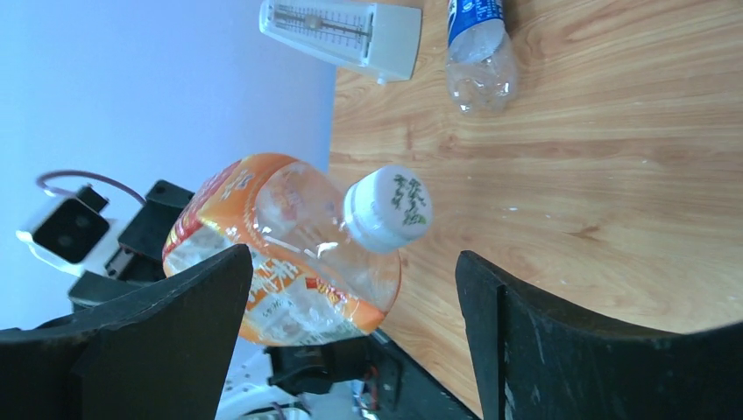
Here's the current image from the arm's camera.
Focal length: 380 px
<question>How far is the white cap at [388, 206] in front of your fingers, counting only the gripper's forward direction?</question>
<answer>11 mm.</answer>
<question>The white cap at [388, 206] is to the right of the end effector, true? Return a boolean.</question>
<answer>True</answer>
